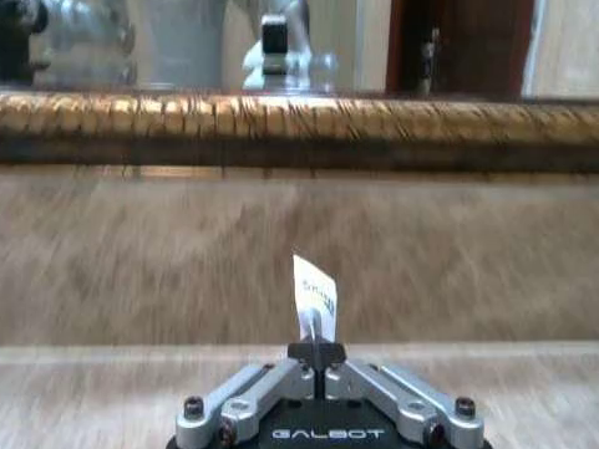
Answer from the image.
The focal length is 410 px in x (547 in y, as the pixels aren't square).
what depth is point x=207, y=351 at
roughly 37.2 centimetres

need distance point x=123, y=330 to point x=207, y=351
roughly 7.6 centimetres

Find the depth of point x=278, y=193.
roughly 34.3 centimetres

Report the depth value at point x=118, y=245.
roughly 34.4 centimetres

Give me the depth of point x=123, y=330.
roughly 36.3 centimetres

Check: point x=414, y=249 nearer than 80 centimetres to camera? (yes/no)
yes

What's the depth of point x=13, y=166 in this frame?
roughly 32.3 centimetres

